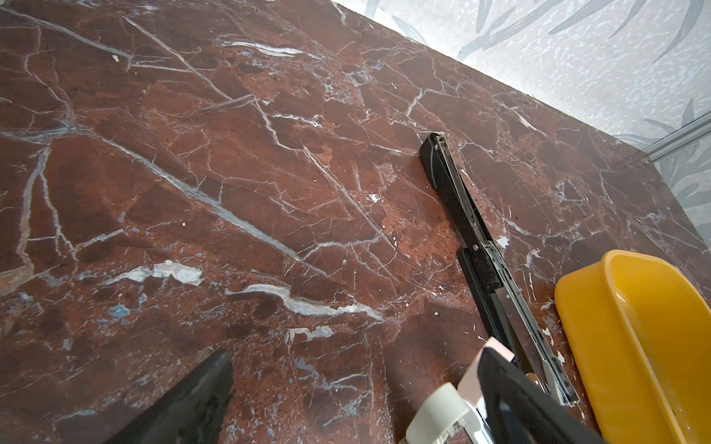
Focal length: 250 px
Give me the depth of pixel (439, 61). Roughly is fine.
~46 cm

Which lies at a shorter distance from the camera: pixel (260, 224) or pixel (91, 389)?
Pixel (91, 389)

Compared with pixel (486, 408), is pixel (243, 316) farther from the camera?
Yep

Between pixel (482, 286) and pixel (640, 281), which is further from where the shot was taken?
Pixel (640, 281)

Any idea how far pixel (243, 316) is from pixel (260, 224)? Roughly is fine.
~7 cm

In three-dimensional space, how far apart are pixel (439, 61) and pixel (482, 286)? Roughly is fine.
~40 cm

